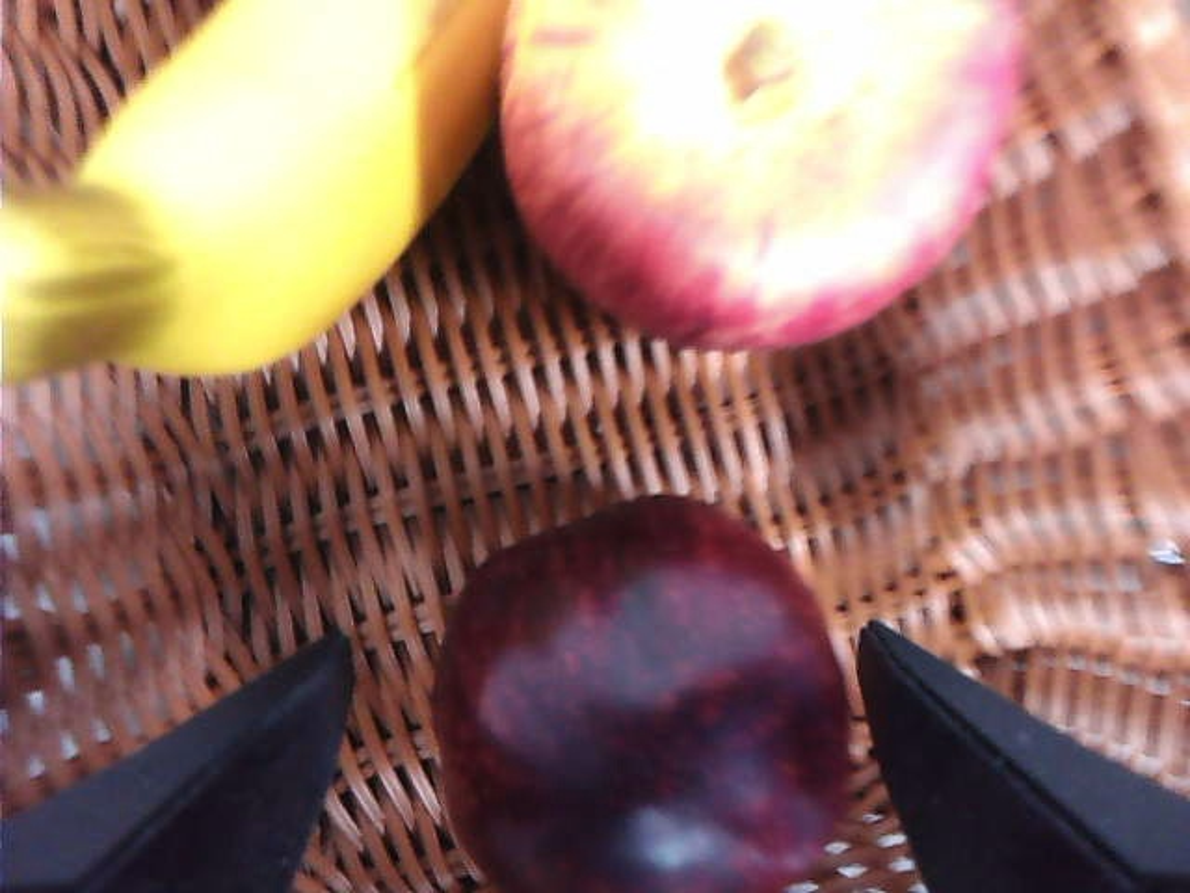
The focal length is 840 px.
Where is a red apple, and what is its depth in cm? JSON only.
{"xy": [740, 172], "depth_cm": 10.2}
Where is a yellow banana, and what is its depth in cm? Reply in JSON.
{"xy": [253, 186], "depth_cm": 9.8}
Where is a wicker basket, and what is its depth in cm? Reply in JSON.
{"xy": [969, 464], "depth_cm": 15.4}
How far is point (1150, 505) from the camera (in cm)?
12.9
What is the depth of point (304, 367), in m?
0.163
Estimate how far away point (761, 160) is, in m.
0.102
